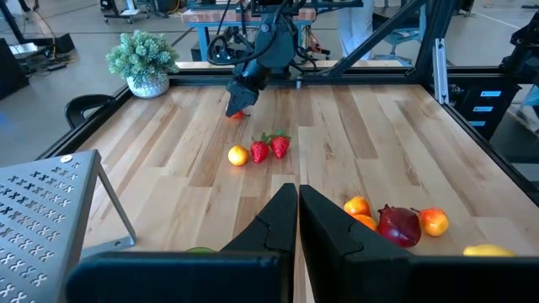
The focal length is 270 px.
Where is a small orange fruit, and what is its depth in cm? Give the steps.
Position in the image: (356, 206)
Edges: (344, 205), (369, 206)
Apparent span = sqrt((369 - 344)^2 + (206 - 205)^2) = 25 px
True span ≈ 3.0 cm
Depth = focal length * true span / apparent span = 270 * 3.0 / 25 = 32.4 cm
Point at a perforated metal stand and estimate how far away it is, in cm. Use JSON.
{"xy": [47, 186], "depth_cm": 22.1}
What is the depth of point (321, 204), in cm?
8.5
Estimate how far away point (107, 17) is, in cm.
537.3
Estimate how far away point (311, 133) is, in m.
0.524
